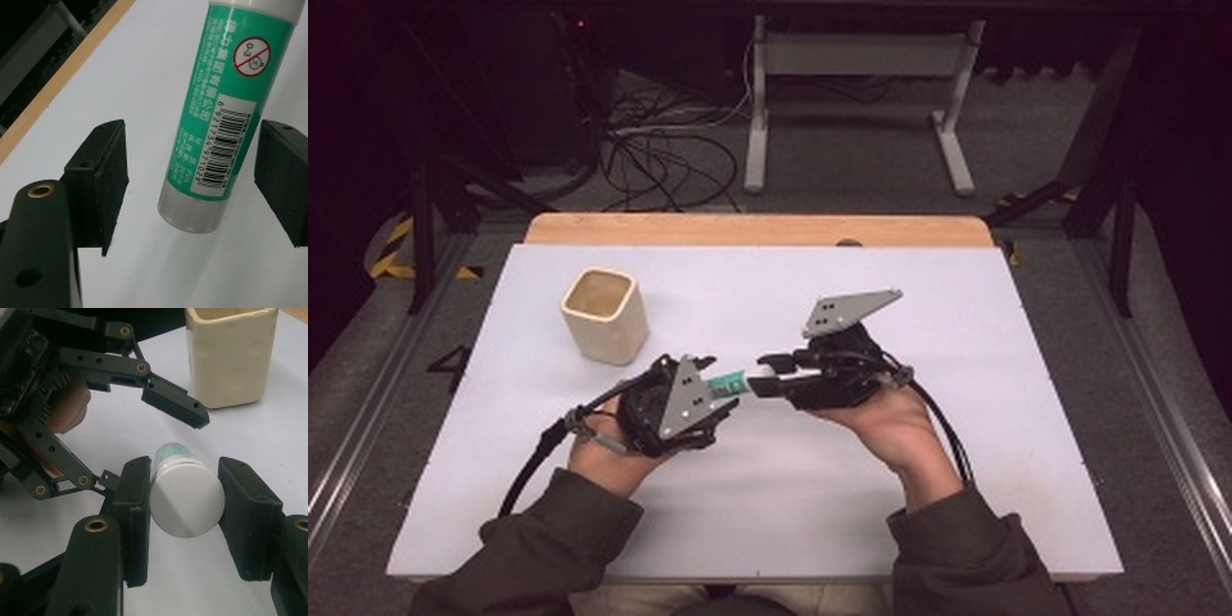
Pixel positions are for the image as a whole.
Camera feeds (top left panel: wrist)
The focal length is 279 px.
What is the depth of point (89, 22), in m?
2.193
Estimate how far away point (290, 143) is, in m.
0.089
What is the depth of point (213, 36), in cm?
8.7
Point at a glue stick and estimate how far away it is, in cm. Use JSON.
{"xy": [226, 116], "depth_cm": 9.1}
